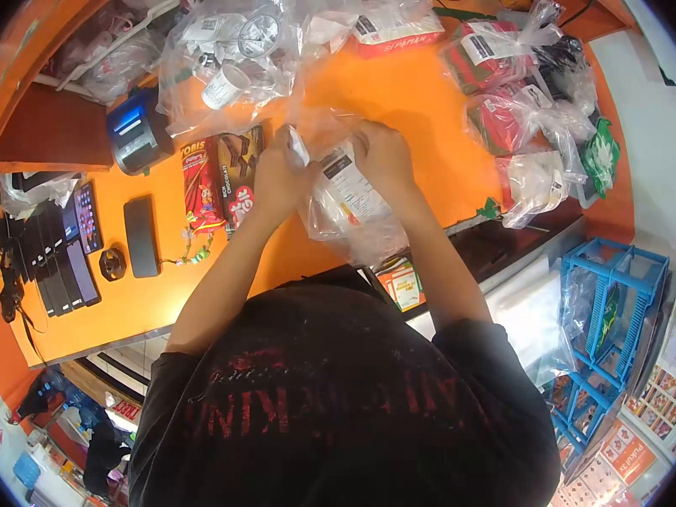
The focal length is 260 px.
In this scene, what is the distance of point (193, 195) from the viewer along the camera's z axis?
38.7cm

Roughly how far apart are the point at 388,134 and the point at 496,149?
0.913 feet

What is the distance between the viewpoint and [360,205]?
38.4 centimetres

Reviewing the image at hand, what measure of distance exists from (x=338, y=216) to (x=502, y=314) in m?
0.42

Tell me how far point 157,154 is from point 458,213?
0.58 meters

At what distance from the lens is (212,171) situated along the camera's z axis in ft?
1.28

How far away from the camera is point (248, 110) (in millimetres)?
358

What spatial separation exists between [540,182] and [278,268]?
1.688ft

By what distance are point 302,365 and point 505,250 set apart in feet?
3.18

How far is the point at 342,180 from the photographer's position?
1.235ft

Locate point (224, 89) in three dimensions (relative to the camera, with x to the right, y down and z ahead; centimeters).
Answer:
(-16.3, -23.8, 29.5)

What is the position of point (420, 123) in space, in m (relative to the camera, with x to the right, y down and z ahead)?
(0.151, -0.235, 0.411)

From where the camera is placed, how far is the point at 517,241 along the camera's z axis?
86.7 centimetres

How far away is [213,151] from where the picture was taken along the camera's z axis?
0.39 meters

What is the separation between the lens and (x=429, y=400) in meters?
0.17

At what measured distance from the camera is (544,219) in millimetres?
787

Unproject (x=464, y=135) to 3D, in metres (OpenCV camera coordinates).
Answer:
(0.242, -0.224, 0.416)
